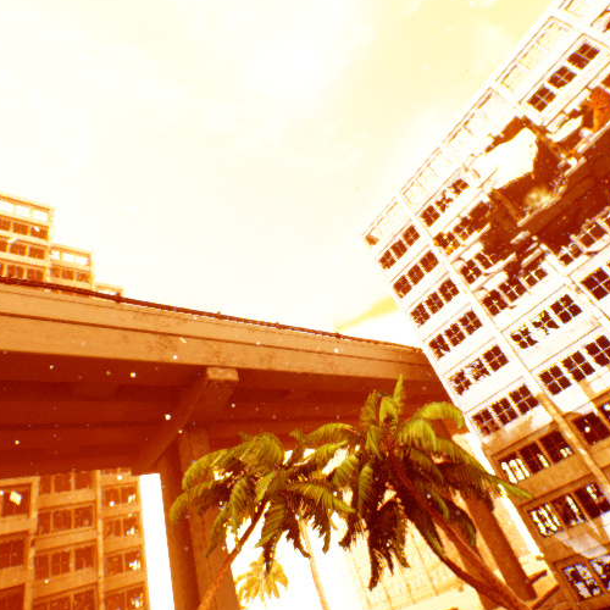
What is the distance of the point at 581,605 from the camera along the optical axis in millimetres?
18300

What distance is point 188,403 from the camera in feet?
68.3

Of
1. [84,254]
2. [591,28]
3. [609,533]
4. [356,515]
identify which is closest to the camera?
[356,515]

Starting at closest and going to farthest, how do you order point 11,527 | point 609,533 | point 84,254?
point 609,533 < point 11,527 < point 84,254

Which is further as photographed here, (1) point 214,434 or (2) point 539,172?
(2) point 539,172

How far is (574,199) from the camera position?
26244mm

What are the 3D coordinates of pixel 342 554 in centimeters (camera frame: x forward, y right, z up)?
(7239, 729, -4803)

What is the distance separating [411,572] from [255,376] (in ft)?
193

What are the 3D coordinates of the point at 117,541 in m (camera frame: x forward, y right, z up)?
(36.14, -17.04, -21.73)

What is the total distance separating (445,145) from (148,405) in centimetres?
2764

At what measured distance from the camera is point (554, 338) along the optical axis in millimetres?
21648

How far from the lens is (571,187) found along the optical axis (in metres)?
24.7

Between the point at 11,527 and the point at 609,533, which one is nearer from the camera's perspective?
the point at 609,533

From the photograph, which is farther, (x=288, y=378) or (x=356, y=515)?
(x=288, y=378)

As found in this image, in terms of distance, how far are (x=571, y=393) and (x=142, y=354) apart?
22386mm

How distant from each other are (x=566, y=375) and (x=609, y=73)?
17660mm

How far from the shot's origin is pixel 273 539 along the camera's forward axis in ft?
44.2

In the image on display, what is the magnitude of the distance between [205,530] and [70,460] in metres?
10.0

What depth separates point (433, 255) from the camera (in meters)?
31.5

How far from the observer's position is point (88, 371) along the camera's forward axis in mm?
17335

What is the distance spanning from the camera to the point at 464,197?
27.9 meters

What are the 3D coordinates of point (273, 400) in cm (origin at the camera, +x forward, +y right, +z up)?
(2555, -196, -634)

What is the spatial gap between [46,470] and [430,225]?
31.8 meters
